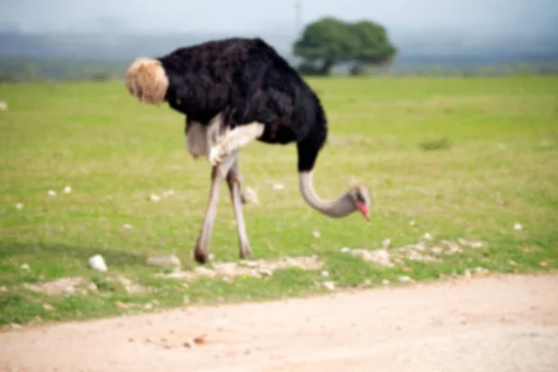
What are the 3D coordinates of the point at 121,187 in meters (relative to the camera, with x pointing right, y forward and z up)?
(-1.84, 25.44, -0.02)

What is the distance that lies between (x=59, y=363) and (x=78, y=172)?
1682cm

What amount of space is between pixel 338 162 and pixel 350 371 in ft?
65.2

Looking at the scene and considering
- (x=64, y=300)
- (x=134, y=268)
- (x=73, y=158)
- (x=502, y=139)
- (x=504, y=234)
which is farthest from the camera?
(x=502, y=139)

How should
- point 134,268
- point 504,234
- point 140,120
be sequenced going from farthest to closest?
1. point 140,120
2. point 504,234
3. point 134,268

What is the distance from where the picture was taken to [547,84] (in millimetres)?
75625

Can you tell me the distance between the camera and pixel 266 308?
13.4m

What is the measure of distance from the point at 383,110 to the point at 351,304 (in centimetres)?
3883

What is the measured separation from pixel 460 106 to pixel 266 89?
3786 cm

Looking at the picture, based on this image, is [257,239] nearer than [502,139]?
Yes

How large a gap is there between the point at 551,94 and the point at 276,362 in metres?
52.2

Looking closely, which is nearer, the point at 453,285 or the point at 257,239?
the point at 453,285

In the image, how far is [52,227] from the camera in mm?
20000

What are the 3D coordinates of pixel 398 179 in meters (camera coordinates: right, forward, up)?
(1.48, 27.05, 0.07)

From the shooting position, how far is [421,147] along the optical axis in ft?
112

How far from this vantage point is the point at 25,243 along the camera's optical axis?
726 inches

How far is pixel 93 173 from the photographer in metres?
27.7

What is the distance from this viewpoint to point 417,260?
53.0 ft

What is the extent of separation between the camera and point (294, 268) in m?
15.4

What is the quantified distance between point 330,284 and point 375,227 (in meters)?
6.15

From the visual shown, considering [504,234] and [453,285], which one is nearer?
[453,285]

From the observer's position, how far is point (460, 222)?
2117cm

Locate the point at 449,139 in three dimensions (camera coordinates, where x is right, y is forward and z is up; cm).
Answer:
(289, 3703, 78)
